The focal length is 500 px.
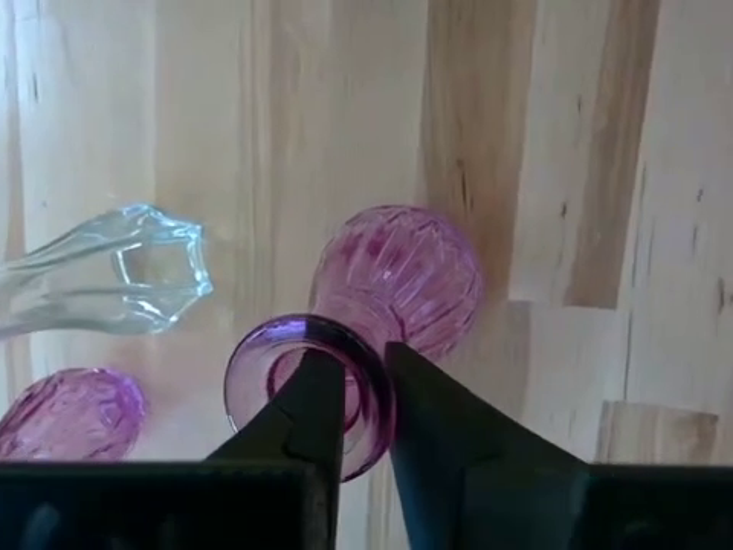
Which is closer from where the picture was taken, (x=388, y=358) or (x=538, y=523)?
(x=538, y=523)

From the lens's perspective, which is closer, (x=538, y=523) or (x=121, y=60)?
(x=538, y=523)

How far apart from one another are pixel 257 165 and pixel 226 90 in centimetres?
3.9

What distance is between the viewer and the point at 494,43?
0.697 ft

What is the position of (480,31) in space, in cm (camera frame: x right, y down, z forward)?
(4.7, -10.2, 21.3)

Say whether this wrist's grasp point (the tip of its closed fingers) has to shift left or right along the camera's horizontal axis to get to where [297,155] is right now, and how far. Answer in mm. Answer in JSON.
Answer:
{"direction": "left", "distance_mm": 34}

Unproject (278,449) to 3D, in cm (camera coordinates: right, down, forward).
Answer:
(-1.1, 2.2, 6.1)

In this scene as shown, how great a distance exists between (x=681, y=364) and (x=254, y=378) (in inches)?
7.78

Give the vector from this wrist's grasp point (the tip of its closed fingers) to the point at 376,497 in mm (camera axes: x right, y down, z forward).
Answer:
(4, 93, 141)

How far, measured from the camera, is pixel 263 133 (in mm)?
236

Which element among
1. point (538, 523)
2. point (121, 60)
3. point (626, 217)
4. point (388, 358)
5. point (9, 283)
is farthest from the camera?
point (121, 60)

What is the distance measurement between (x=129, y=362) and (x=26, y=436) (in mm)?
65

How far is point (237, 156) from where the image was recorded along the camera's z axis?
240 mm

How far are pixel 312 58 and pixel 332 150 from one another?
43 millimetres

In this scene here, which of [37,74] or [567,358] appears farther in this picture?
[37,74]

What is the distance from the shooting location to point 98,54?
24.5 cm

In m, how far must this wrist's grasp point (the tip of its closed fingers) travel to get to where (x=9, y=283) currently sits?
0.129

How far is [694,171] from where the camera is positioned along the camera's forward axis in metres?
0.206

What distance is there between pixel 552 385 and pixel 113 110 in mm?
255

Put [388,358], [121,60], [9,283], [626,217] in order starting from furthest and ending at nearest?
1. [121,60]
2. [626,217]
3. [9,283]
4. [388,358]

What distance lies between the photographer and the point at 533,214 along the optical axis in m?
0.219

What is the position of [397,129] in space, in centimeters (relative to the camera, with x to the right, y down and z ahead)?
(1.4, -6.5, 22.4)

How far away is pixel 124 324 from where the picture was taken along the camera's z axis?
26.4 centimetres

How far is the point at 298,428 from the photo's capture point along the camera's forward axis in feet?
0.217

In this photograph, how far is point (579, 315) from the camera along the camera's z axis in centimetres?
22.1

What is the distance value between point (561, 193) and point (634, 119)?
0.127ft

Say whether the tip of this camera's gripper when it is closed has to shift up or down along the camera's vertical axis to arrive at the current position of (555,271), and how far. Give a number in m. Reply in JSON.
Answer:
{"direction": "up", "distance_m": 0.022}
